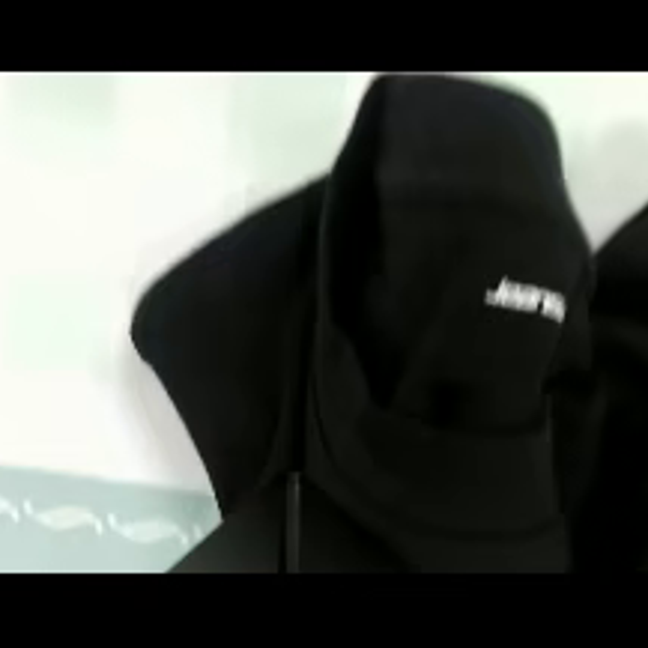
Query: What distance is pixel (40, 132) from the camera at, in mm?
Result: 266 mm
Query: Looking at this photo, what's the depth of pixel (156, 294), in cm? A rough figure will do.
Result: 27 cm
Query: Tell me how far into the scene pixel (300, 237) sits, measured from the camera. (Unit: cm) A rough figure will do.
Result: 27 cm
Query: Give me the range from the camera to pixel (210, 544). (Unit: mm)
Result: 140 mm
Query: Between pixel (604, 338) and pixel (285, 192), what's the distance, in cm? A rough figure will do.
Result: 13 cm
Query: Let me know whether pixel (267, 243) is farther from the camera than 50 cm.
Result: no
